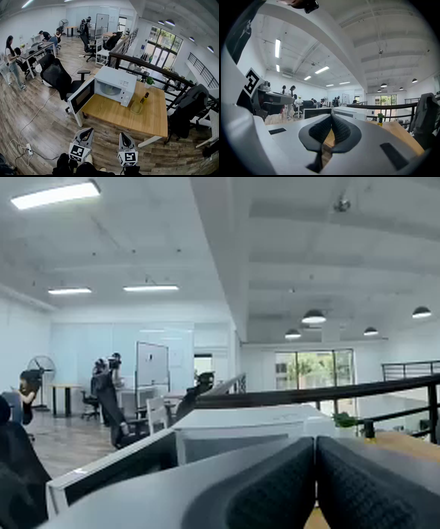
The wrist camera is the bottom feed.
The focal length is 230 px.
How far is the microwave at (246, 430) from where the picture was taken?
1: 0.3 m
2: 0.7 m
Answer: 2
Is the camera more than 20 m away from pixel (170, 272)?
1: Yes
2: No
Answer: 2
Please give distance of pixel (269, 194) from the microwave at (246, 430).
1: 22.3 m
2: 12.6 m
3: 4.1 m
4: 7.2 m
Answer: 3
camera distance: pixel (434, 254) less than pixel (108, 289)?
1: Yes
2: No
Answer: 1
